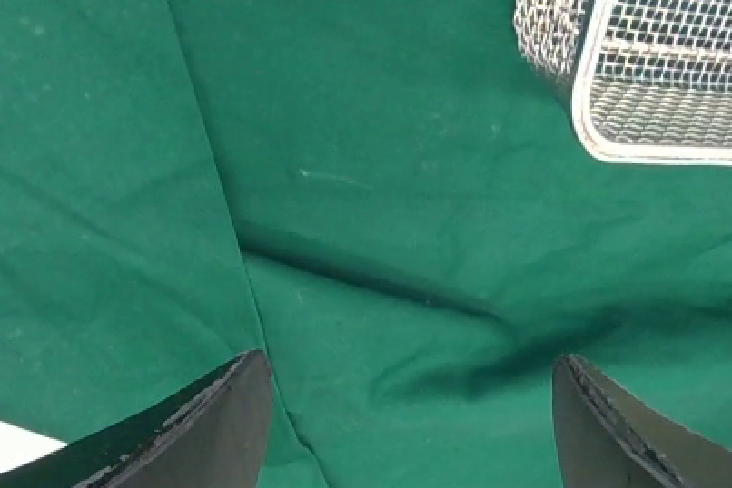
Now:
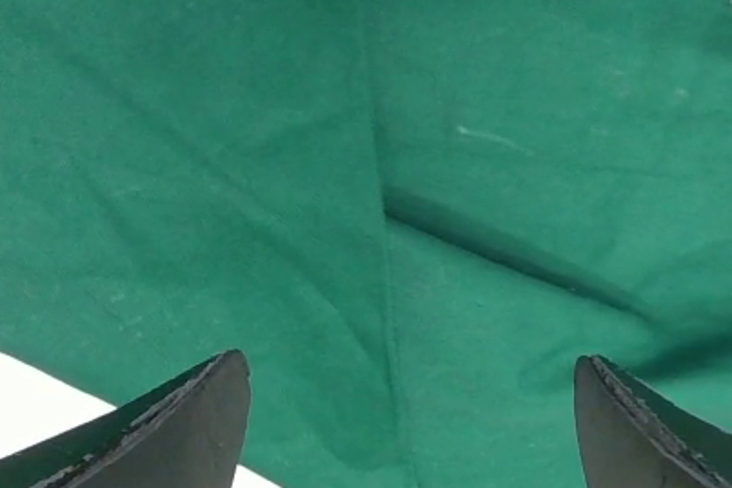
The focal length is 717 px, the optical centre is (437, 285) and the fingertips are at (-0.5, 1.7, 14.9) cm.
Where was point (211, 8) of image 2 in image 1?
[63, 89]
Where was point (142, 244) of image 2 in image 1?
[30, 288]
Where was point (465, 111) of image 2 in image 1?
[304, 157]
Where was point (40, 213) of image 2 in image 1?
out of view
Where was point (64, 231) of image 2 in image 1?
out of view
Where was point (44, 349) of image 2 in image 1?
out of view
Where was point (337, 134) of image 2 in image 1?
[189, 184]
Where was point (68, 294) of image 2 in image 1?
out of view
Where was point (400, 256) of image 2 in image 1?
[260, 284]
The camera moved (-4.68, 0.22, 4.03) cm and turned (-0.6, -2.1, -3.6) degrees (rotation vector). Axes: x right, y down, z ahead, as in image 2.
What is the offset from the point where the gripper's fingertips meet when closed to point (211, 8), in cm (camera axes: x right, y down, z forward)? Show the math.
In image 1: (63, 89)
Lens distortion: small
Without the rotation = (63, 89) rotated by (0.6, 2.1, 3.6) degrees = (108, 63)
Disparity in x = 108 - 211 = -103 px
Pixels from centre = 108 - 437 = -329 px
Depth = (focal length * move right - pixels from centre * move ahead) / disparity = (717 * (-4.68) - (-329) * 4.03) / (-103) = (-3355.56 - (-1325.87)) / (-103) = -2029.69 / (-103) = 19.7 cm
Right of the camera = (x - centre x) * depth / focal length = (211 - 437) * 19.7 / 717 = -6.2 cm
Down from the camera = (y - centre y) * depth / focal length = (8 - 285) * 19.7 / 717 = -7.6 cm
Offset = (right, down, depth) - fingertips = (-6.2, -7.6, 19.7) - (-0.5, 1.7, 14.9) = (-5.7, -9.3, 4.8) cm
Between the fingers? no
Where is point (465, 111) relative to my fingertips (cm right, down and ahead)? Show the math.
In image 1: (304, 157)
Lens distortion: small
Without the rotation = (304, 157) rotated by (0.6, 2.1, 3.6) degrees = (339, 143)
Disparity in x = 339 - 465 = -126 px
Pixels from centre = 339 - 437 = -98 px
Depth = (focal length * move right - pixels from centre * move ahead) / disparity = (717 * (-4.68) - (-98) * 4.03) / (-126) = (-3355.56 - (-394.94)) / (-126) = -2960.62 / (-126) = 23.5 cm
Right of the camera = (x - centre x) * depth / focal length = (465 - 437) * 23.5 / 717 = 0.9 cm
Down from the camera = (y - centre y) * depth / focal length = (111 - 285) * 23.5 / 717 = -5.7 cm
Offset = (right, down, depth) - fingertips = (0.9, -5.7, 23.5) - (-0.5, 1.7, 14.9) = (1.4, -7.4, 8.6) cm
Between the fingers? no
